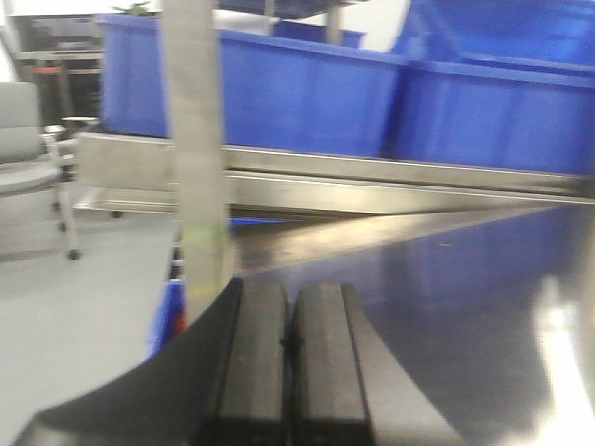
I want the one farther from the camera, point (590, 118) or the steel post at (194, 130). Tell me briefly.
Point (590, 118) sits farther back.
What's the range from the camera to point (230, 230), in m? Tell me briefly.
Approximately 0.639 metres.
Depth estimate for point (327, 402), please. Give it in m. Tell me briefly.
That's 0.074 metres.
Is the camera more than 0.2 metres away from point (463, 380)? (yes/no)
Yes
Is it the case that point (275, 315) is closer to the camera than point (186, 35)? (yes/no)
Yes
